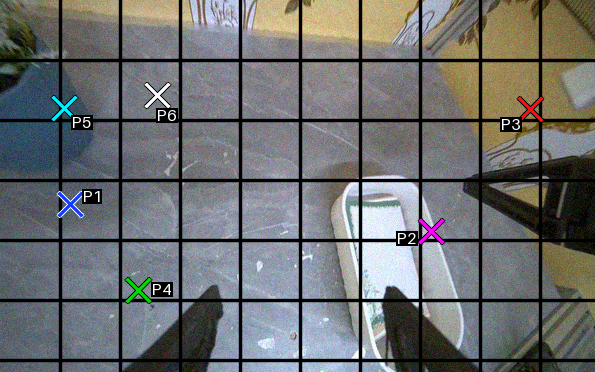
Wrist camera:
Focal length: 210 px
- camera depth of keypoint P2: 35.2 centimetres.
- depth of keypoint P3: 53.3 centimetres.
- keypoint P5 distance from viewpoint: 21.7 centimetres.
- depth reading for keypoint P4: 24.3 centimetres.
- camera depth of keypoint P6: 32.6 centimetres.
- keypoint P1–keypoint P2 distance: 51.3 centimetres.
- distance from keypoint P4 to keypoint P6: 26.2 centimetres.
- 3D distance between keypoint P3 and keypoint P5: 90.4 centimetres.
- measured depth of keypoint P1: 24.8 centimetres.
